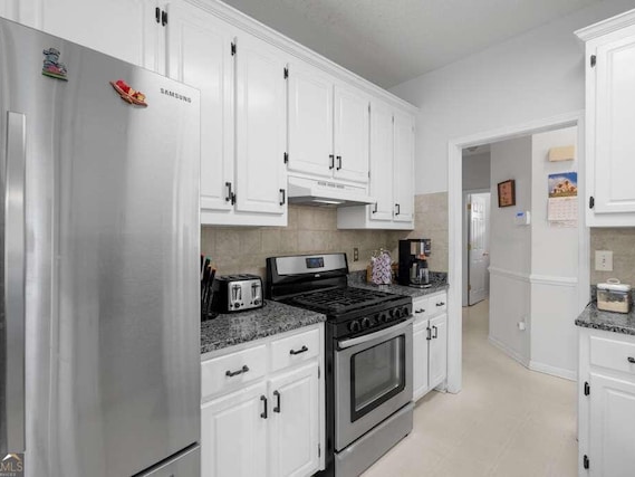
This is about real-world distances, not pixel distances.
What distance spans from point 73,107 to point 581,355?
94.6 inches

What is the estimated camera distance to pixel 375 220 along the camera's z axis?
2.68m

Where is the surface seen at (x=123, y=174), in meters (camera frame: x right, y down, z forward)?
(-0.57, -0.19, 0.94)

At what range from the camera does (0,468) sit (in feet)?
2.44

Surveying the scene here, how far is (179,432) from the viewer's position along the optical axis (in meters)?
1.08

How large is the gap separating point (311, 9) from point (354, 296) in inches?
75.8

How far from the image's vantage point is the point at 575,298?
312 cm

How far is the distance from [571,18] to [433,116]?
1077 millimetres

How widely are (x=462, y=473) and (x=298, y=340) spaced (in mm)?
1304

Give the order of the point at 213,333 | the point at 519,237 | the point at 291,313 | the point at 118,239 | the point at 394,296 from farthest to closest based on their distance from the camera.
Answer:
the point at 519,237 → the point at 394,296 → the point at 291,313 → the point at 213,333 → the point at 118,239

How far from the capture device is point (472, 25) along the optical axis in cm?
235

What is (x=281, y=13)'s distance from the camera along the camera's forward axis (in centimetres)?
217

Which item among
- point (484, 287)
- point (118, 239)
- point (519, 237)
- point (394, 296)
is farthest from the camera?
point (484, 287)

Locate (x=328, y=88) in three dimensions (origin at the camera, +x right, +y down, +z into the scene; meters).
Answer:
(0.07, -1.04, 2.25)

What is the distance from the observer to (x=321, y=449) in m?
1.77

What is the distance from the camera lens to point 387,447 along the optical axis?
6.91 ft

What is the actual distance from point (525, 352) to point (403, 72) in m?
3.11

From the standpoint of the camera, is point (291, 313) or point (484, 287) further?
point (484, 287)

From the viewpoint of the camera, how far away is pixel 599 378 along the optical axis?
1.65 meters

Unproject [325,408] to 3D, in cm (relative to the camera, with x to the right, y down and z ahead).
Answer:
(4, 94, 179)

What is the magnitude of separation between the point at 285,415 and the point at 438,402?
1.72 m

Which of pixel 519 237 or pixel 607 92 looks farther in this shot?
pixel 519 237

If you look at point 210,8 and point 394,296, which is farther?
point 394,296
